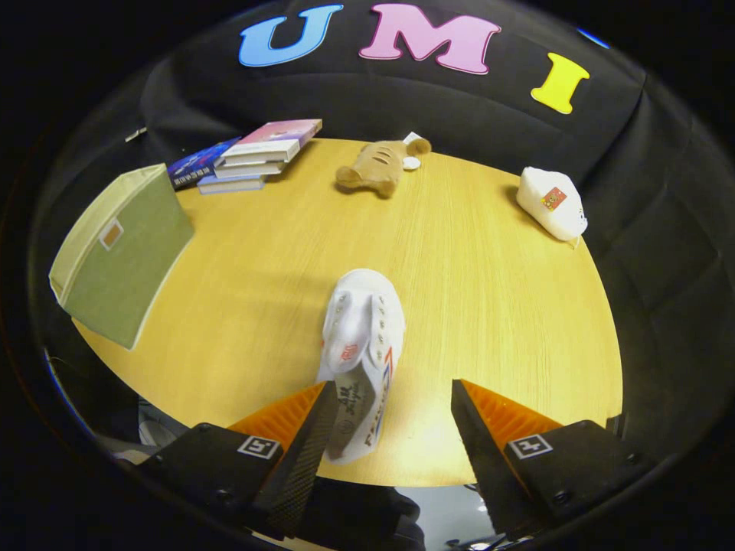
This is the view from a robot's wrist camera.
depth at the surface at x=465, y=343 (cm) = 28.0
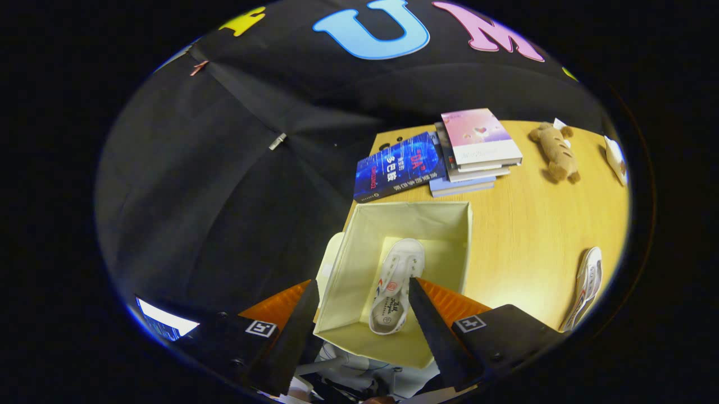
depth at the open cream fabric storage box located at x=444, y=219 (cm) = 29.2
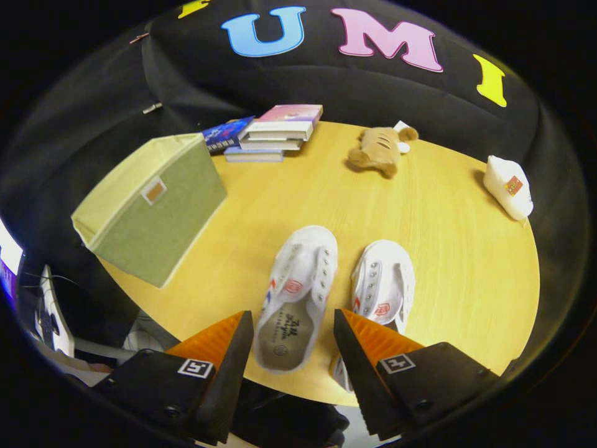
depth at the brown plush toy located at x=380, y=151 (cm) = 40.3
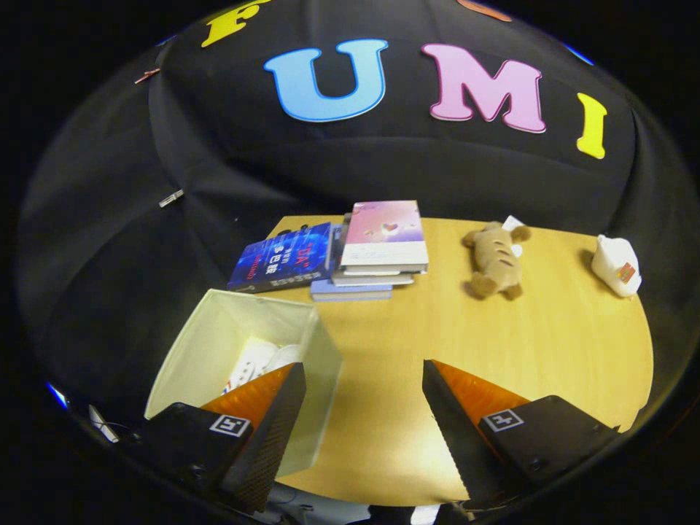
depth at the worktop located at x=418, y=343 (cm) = 38.9
